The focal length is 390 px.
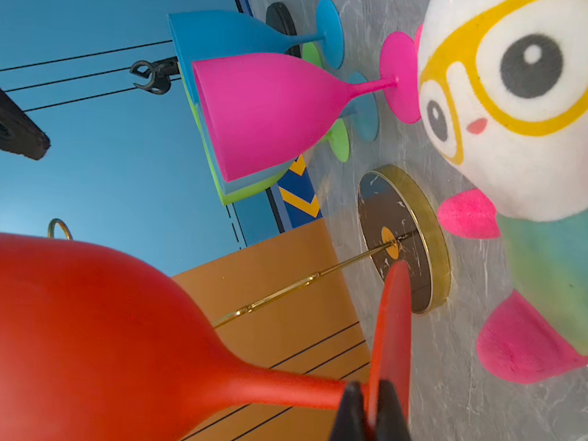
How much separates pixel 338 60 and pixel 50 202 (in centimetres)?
54.1

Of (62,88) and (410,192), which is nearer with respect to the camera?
(410,192)

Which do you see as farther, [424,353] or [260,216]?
[260,216]

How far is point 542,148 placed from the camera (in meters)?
0.12

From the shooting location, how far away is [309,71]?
279mm

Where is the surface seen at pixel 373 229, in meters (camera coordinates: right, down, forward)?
(0.096, 0.009, 0.453)

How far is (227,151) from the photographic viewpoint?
0.869ft

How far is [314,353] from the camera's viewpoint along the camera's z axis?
0.75 meters

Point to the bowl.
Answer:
(10, 369)

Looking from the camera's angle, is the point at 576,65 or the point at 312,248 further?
the point at 312,248

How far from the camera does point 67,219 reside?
2.366 ft

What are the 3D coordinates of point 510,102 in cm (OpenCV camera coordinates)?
(7.9, -4.1, 12.7)

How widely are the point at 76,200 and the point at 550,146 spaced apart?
0.75m

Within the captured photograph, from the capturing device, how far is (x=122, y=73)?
75.4 centimetres

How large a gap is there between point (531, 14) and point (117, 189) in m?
0.72

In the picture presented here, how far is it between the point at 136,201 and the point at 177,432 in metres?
0.67

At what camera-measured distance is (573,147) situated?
11.9 centimetres

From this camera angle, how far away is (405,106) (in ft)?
1.08
